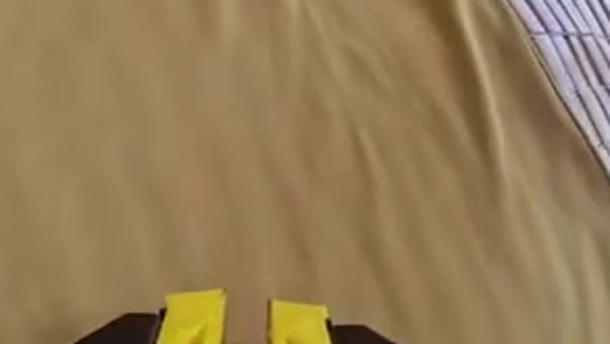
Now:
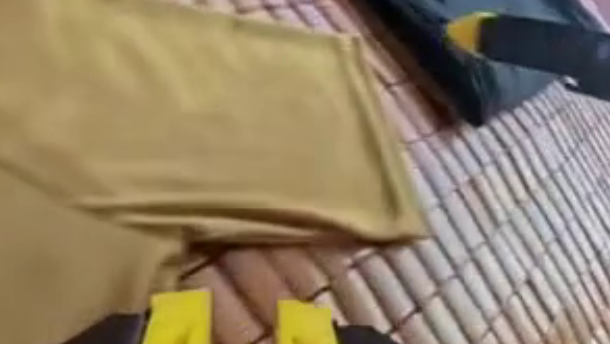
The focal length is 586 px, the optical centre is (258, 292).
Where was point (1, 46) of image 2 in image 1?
out of view
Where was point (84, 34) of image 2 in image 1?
out of view
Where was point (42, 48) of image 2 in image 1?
out of view
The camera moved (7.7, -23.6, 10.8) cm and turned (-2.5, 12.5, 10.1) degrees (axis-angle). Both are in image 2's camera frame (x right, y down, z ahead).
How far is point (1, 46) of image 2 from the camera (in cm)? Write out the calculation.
Same point in image 1: out of view, so can't triangulate
Depth ~ 23.6 cm
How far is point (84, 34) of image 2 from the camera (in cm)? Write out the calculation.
Same point in image 1: out of view, so can't triangulate
Depth ~ 26.3 cm
